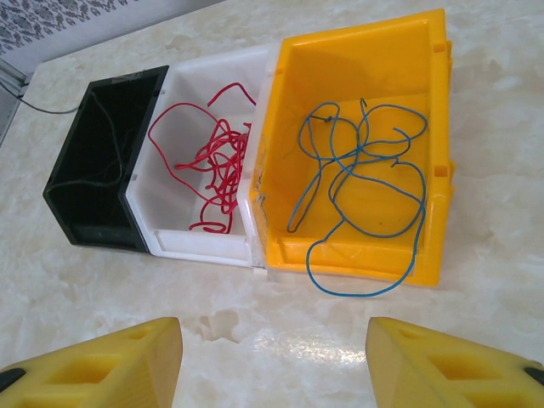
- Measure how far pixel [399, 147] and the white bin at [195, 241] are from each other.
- 18.8 centimetres.
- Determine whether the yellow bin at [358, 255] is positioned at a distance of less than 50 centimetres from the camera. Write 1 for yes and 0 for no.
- 1
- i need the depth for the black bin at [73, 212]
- 35.5 centimetres.
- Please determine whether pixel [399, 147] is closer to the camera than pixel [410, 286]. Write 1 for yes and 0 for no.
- 0
